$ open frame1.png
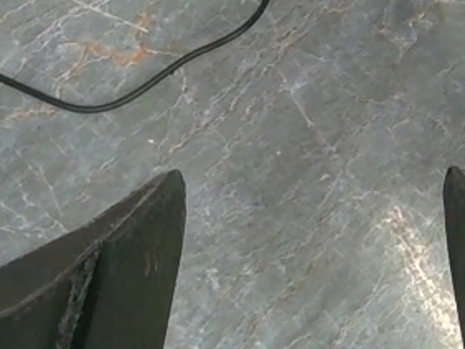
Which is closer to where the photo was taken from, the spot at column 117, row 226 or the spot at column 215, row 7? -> the spot at column 117, row 226
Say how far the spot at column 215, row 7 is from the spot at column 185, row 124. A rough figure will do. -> 6 centimetres
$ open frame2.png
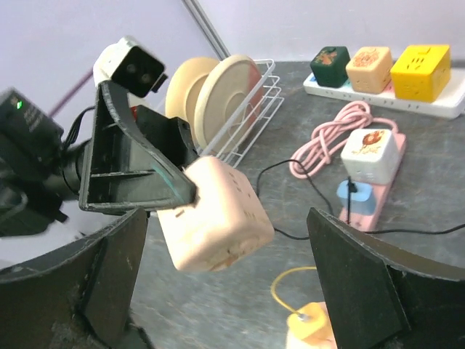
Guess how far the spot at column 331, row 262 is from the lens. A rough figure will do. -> 11 centimetres
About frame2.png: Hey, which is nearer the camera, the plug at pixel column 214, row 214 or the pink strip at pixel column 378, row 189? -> the plug
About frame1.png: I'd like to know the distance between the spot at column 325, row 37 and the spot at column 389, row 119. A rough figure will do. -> 5 centimetres
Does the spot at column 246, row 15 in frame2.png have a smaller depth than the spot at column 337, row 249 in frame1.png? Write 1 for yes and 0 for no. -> 0
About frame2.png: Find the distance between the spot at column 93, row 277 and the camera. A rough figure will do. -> 9 centimetres
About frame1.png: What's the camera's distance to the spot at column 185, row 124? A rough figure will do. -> 33 centimetres
